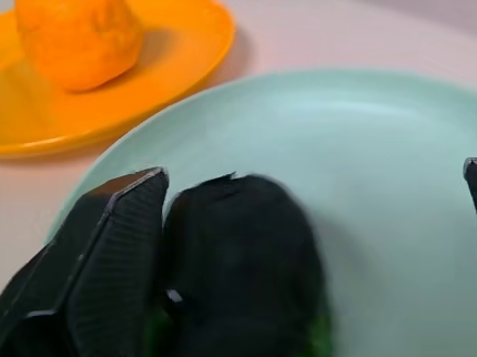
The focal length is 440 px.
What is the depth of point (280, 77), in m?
0.222
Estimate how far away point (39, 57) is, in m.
0.235
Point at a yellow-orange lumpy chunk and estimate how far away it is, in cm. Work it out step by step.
Pixel: (81, 33)
Endpoints: (25, 53), (125, 3)
Span in pixels = √((125 - 25)² + (53 - 3)²) = 112 px
Real span ≈ 6.1 cm
Distance = focal length · real span / span in pixels = 440 · 6.1 / 112 = 24.0 cm
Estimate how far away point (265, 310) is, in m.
0.099
